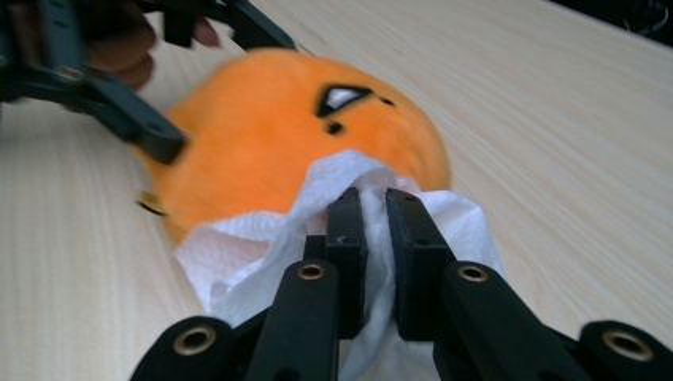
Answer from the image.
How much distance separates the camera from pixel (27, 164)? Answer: 24.2 centimeters.
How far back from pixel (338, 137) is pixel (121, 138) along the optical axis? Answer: 2.1 centimeters.
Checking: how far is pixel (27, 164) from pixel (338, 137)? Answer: 24.8 centimeters.
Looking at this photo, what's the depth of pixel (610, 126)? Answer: 27.5 centimeters.
